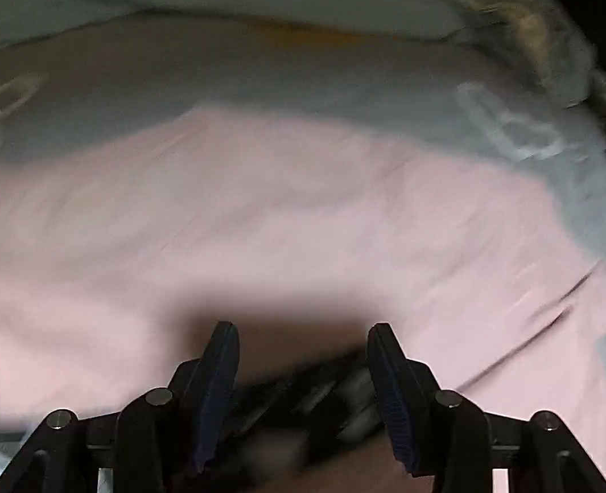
Question: The surface at (227,393) and the grey bed sheet located at (302,89): distance?
A. 13 cm B. 22 cm
Answer: B. 22 cm

Question: The pink T-shirt located at (245,225) and the surface at (437,211): distance?
A. 21 cm B. 10 cm C. 30 cm D. 15 cm
Answer: B. 10 cm

Question: The surface at (436,41) and the surface at (461,1): distance?
A. 9 cm B. 18 cm
Answer: A. 9 cm

Question: The surface at (511,158) and the surface at (412,445): distance?
A. 40 cm B. 27 cm
Answer: B. 27 cm

Question: What depth does the camera see the grey bed sheet located at (302,89) at?
A. 45 cm B. 148 cm C. 82 cm D. 25 cm
Answer: D. 25 cm

Question: Between the pink T-shirt located at (245,225) and the surface at (412,445), what's closest to the camera?
A. the surface at (412,445) B. the pink T-shirt located at (245,225)
Answer: A. the surface at (412,445)

